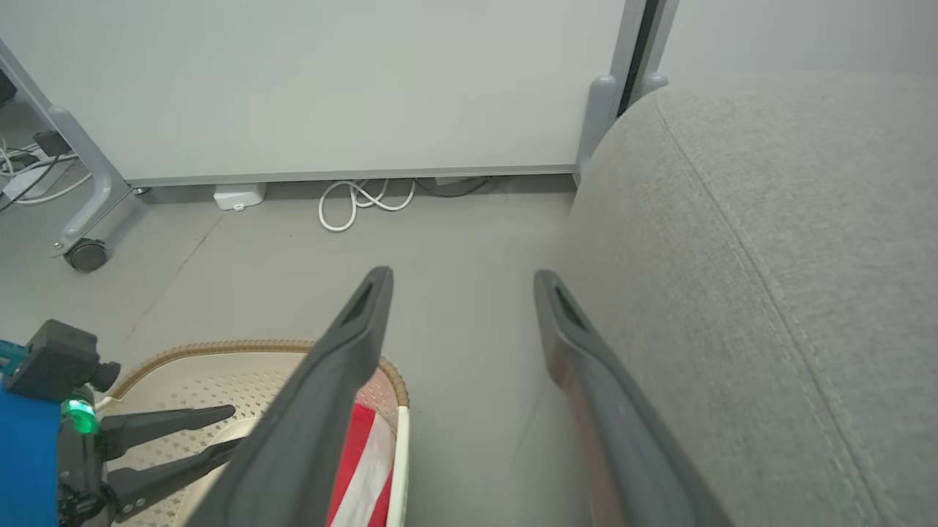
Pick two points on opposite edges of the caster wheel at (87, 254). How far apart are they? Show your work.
True size ≈ 6.7 cm
Edges: (73, 268), (102, 241)
Size in the image = √((102 - 73)² + (268 - 241)²) = 40 px
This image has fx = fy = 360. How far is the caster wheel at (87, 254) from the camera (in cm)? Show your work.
Distance = focal length · true size / size in the image = 360 · 6.7 / 40 = 60.3 cm
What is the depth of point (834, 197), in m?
0.168
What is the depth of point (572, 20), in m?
0.500
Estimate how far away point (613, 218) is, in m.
0.282
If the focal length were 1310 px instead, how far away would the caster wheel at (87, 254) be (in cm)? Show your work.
Distance = focal length · true size / size in the image = 1310 · 6.7 / 40 = 219.4 cm
